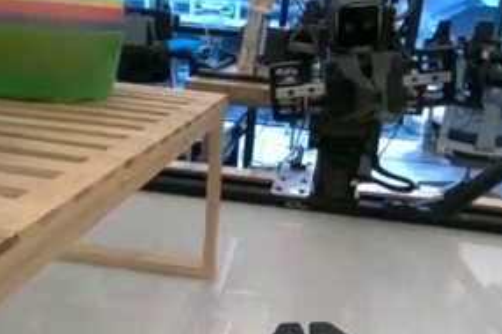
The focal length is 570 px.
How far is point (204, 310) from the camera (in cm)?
51.7
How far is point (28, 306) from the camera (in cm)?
49.5
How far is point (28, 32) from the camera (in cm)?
35.7
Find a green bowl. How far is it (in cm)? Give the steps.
Location: (30, 60)
Edges: (39, 99), (43, 25)
Size in the image = sqrt((43 - 39)^2 + (99 - 25)^2) = 74 px
True size: about 4.7 cm
Distance = focal length * true size / size in the image = 570 * 4.7 / 74 = 36.2 cm
